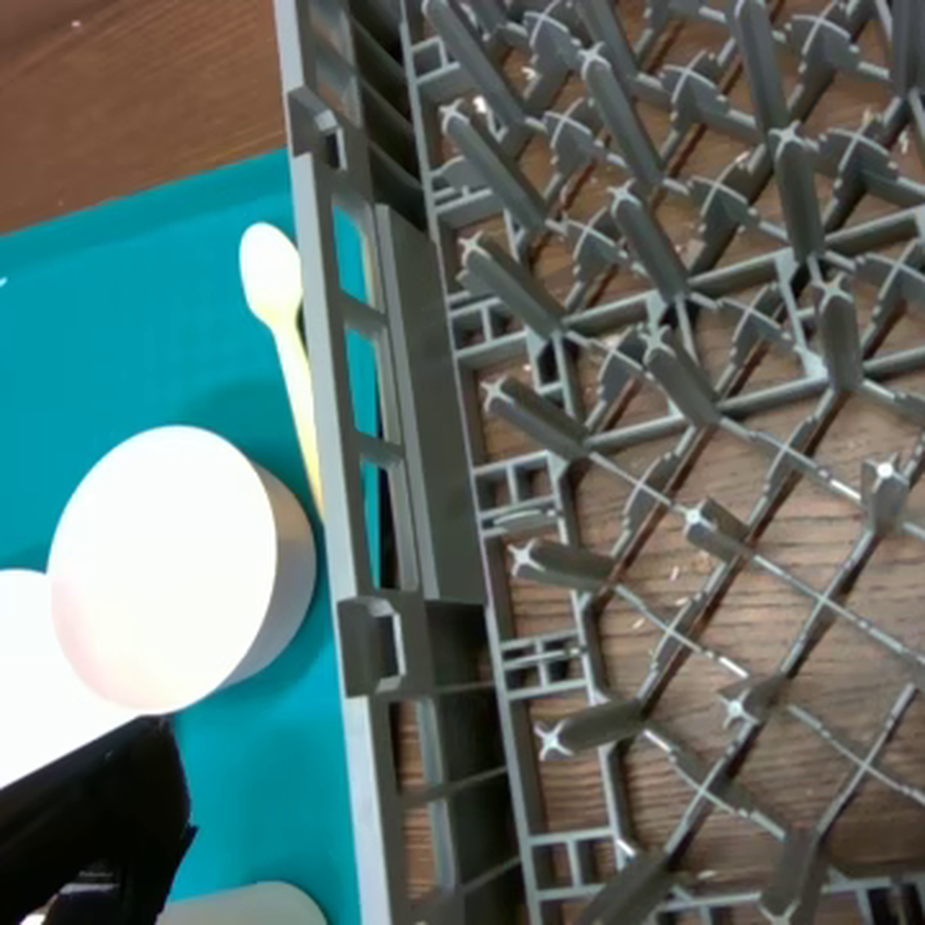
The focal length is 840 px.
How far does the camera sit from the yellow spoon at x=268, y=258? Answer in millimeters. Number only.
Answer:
401
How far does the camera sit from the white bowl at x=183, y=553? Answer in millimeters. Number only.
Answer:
388
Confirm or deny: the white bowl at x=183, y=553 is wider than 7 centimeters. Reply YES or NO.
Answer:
YES
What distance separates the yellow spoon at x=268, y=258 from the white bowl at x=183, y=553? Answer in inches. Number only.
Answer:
5.7
